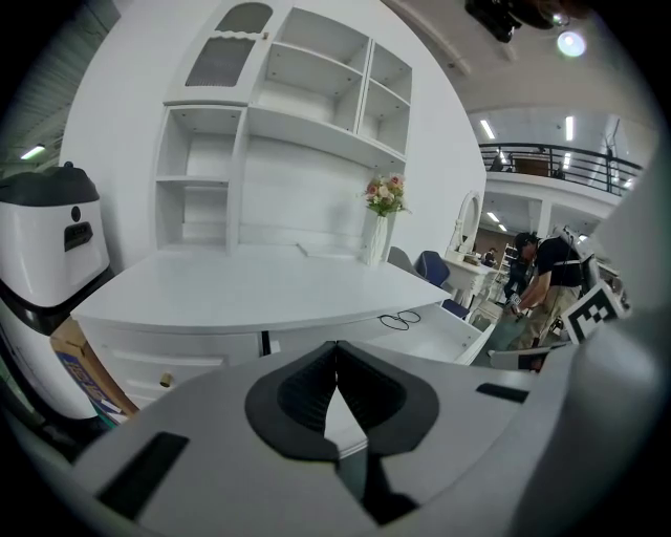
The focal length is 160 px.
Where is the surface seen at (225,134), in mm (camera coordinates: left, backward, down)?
(473, -500, -587)

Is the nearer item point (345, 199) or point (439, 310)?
point (439, 310)

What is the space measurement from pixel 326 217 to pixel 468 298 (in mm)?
1449

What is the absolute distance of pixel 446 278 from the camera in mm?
1385

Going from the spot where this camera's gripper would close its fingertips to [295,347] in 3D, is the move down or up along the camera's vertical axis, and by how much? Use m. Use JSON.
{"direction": "down", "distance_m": 0.136}

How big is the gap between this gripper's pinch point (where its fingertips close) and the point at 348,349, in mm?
18

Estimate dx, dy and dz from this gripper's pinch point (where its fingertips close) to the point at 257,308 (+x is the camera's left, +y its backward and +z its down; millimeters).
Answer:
(140, -148, 20)

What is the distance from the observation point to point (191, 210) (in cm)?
55.6

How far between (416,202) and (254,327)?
1.282 meters

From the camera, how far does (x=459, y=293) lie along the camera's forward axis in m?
1.339

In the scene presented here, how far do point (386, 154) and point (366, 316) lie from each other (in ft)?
2.297

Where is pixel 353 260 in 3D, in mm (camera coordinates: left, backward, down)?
(-94, -703, -29)

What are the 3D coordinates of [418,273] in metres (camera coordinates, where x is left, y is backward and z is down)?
(-0.751, -1.287, 0.055)

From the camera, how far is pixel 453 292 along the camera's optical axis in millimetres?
1408

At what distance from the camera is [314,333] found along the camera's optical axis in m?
0.403

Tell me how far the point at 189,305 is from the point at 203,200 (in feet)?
1.990

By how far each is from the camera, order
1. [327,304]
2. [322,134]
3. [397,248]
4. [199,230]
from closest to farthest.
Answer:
1. [327,304]
2. [322,134]
3. [199,230]
4. [397,248]

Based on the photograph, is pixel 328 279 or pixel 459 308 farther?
pixel 459 308

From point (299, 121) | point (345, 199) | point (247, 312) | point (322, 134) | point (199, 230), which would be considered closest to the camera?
point (247, 312)

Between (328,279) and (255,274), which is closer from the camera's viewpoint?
(255,274)

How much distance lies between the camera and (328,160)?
0.737 metres

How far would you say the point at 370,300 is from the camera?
0.360 metres

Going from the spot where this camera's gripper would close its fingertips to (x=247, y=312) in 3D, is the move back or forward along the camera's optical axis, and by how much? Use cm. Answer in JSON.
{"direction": "forward", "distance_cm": 13.4}

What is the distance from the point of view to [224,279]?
333mm

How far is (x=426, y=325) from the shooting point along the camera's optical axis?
1.665 ft

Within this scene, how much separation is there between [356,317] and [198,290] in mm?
327

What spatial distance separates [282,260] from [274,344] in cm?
33.5
